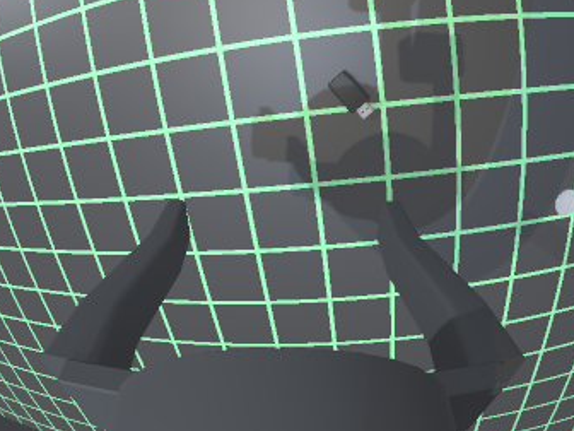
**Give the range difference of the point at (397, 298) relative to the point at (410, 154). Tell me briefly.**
47mm.

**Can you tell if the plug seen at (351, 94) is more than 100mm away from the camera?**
yes

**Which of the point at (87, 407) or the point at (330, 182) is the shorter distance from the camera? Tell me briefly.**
the point at (87, 407)

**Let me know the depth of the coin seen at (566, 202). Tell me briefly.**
The depth is 228mm.

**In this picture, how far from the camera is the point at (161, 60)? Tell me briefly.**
I'd estimate 220mm.

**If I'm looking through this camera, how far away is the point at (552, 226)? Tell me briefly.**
Maybe 239mm.

